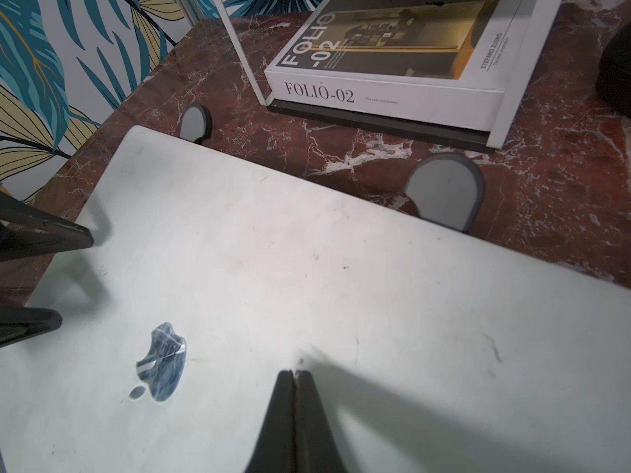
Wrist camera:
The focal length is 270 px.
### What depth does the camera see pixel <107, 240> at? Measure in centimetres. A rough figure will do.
17 centimetres

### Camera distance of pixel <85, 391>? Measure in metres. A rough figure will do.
0.14 metres

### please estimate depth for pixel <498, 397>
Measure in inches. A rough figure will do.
3 inches

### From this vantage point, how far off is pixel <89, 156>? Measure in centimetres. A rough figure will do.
48 centimetres

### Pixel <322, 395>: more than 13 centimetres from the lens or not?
no

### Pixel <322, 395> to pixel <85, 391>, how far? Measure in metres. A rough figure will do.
0.14 metres

